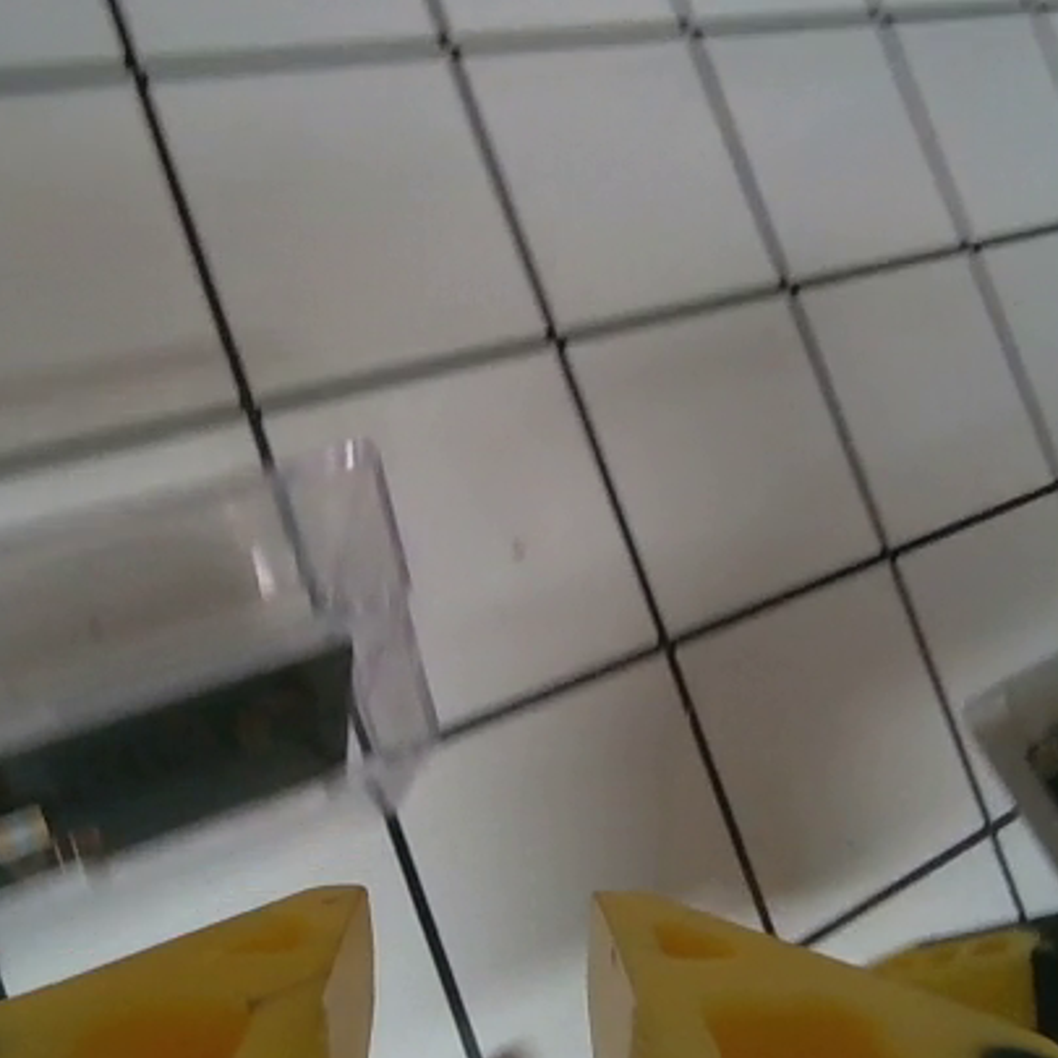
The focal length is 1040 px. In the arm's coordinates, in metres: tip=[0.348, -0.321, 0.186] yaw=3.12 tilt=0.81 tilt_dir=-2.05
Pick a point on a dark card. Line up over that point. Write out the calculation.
Dark card: at (144, 753)
Spot straight below the gripper: (169, 864)
Gap right in the image ≈ -0.013 m
Gap up in the image ≈ 0.023 m
Image right, in the arm's axes = (cos(yaw), sin(yaw)) = (cos(3.12), sin(3.12)) = (-1.000, 0.022)
Image up, in the arm's axes = (-sin(yaw), cos(yaw)) = (-0.022, -1.000)
Move = gap right · image right + gap up · image up = -0.013 · (-1.000, 0.022) + 0.023 · (-0.022, -1.000) = (0.012, -0.023) m
New position = tip + move = (0.348, -0.321) + (0.012, -0.023) = (0.360, -0.344) m
Length of the move = √(0.012² + (-0.023)²) = 0.026 m
Lined up to begin with (within 0.02 m)? 0.026 ≥ 0.02, so no
